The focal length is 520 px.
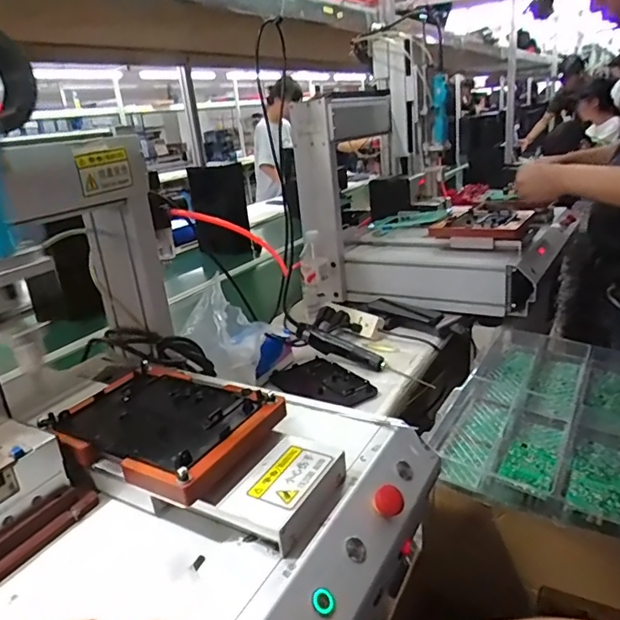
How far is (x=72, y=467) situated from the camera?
525mm

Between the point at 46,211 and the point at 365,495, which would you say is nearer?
the point at 365,495

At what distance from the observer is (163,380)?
2.060 feet

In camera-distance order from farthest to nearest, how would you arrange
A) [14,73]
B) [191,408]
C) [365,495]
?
[14,73], [191,408], [365,495]

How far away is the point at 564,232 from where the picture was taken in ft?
4.340

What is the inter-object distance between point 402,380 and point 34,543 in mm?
658

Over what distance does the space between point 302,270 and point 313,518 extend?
2.631 ft

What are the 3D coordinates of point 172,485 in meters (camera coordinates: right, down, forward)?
(-0.119, 0.152, 0.452)

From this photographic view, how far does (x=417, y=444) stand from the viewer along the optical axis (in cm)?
59.1

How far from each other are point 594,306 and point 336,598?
1.000 meters

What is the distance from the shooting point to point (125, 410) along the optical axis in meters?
0.566

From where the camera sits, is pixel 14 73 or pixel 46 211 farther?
pixel 46 211

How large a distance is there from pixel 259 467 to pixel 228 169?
1.601 m

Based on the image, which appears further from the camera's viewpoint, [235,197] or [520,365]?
[235,197]

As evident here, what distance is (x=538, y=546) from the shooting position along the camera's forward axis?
63.6 cm

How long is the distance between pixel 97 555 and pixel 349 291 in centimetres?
90.7

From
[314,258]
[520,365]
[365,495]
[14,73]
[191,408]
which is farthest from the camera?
[314,258]

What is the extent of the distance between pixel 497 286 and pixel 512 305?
49mm

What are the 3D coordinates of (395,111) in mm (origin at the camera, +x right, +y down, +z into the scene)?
(214, -499, 1310)

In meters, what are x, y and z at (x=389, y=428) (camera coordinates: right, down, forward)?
(0.091, 0.135, 0.598)

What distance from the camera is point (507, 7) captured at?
2.405 meters

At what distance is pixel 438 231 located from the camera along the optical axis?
1.174 m

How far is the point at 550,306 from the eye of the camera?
163.4 centimetres
